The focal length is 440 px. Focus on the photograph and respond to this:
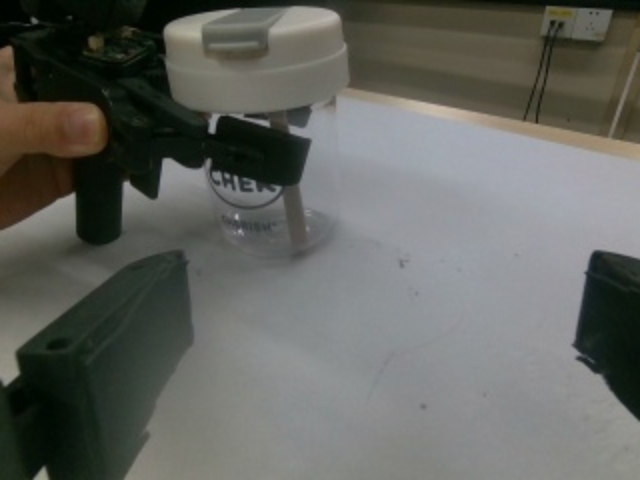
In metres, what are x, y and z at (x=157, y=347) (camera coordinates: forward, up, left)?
(0.077, -0.018, 0.028)

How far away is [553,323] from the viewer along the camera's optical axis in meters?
0.190

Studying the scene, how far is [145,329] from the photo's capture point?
0.239ft

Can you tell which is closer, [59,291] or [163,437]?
[163,437]

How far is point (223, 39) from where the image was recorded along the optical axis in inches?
6.41

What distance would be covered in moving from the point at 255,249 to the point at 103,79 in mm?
104

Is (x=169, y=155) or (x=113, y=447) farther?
(x=169, y=155)

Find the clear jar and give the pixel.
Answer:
(267, 205)

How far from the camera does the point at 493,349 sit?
0.590 feet

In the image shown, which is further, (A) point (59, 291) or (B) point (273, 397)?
(A) point (59, 291)

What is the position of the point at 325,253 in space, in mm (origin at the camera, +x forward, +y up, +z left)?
(244, -7, -3)

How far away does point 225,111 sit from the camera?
0.586 ft

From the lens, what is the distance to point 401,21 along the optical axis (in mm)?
1473

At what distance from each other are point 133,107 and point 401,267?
0.144 meters

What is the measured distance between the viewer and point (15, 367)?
188mm

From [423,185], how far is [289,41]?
164 mm

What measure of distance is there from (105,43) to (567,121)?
148.8cm

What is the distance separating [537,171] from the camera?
316 mm
